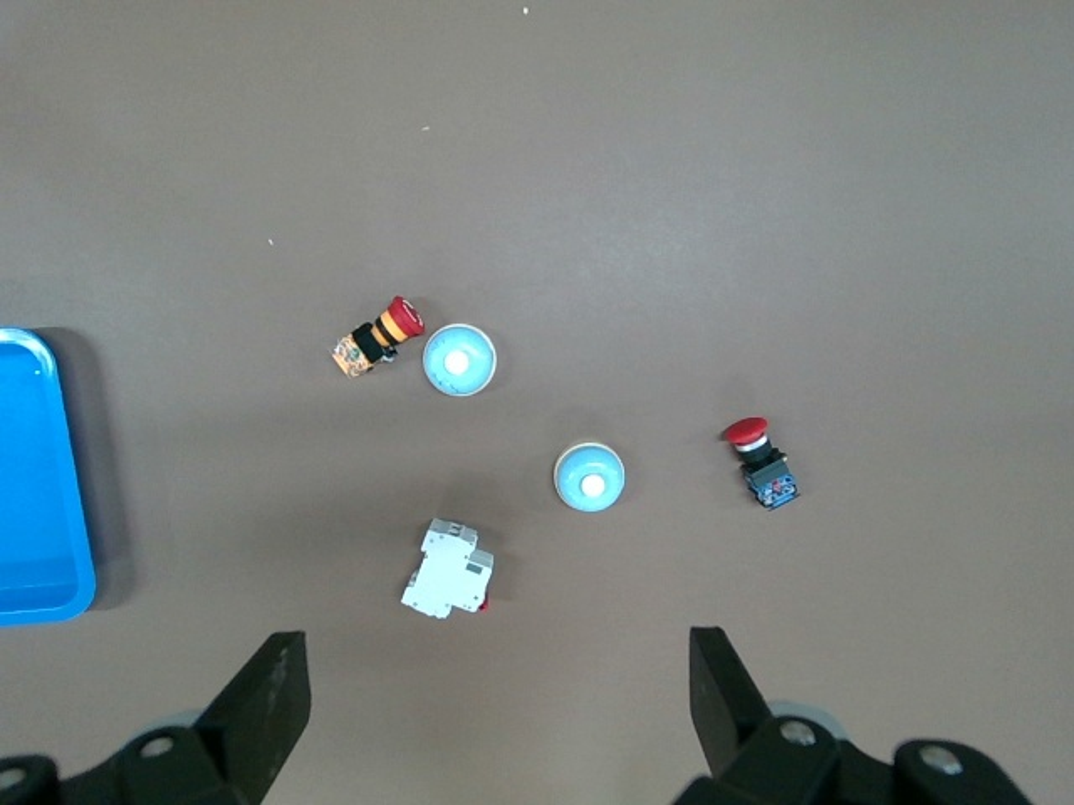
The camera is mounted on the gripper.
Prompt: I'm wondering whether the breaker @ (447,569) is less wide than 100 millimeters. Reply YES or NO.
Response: YES

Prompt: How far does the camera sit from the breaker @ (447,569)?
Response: Around 22.5 inches.

